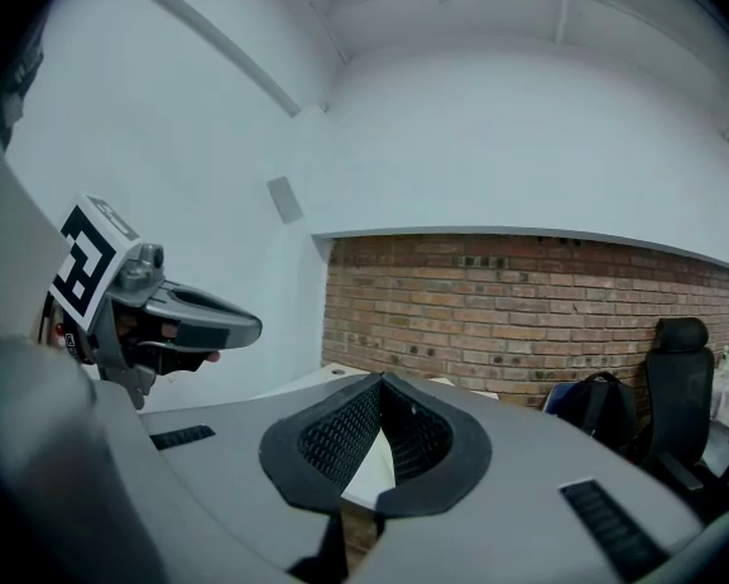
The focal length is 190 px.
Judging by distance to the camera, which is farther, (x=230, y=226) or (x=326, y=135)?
(x=326, y=135)

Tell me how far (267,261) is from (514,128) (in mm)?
1318

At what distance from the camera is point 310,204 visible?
91.2 centimetres

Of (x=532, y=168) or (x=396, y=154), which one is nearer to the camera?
(x=532, y=168)

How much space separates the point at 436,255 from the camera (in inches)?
32.14

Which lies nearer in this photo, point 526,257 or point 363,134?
point 526,257

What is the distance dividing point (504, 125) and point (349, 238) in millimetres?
948

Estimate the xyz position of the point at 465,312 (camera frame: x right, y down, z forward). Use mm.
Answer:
(429, 93, 750)

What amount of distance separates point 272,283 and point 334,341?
0.446 metres

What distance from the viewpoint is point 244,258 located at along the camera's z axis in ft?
2.601

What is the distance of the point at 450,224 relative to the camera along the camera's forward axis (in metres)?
0.655

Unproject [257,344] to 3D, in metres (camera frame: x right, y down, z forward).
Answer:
(-0.533, 0.263, 0.878)

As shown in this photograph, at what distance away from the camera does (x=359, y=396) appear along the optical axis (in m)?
0.085

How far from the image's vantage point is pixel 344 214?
2.799 feet

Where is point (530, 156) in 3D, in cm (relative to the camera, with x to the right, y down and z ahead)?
(66.2, -54.4, 50.0)

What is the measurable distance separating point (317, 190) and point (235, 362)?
3.095 ft

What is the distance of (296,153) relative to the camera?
0.793 m

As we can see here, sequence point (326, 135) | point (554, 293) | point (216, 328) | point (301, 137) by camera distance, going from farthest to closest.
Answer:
point (326, 135) > point (301, 137) > point (554, 293) > point (216, 328)

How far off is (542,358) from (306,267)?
3.820ft

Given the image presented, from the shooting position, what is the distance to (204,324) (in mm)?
124

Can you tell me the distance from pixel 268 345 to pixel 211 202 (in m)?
0.718

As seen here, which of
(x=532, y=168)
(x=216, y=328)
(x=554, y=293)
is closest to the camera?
(x=216, y=328)

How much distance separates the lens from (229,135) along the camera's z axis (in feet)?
1.966
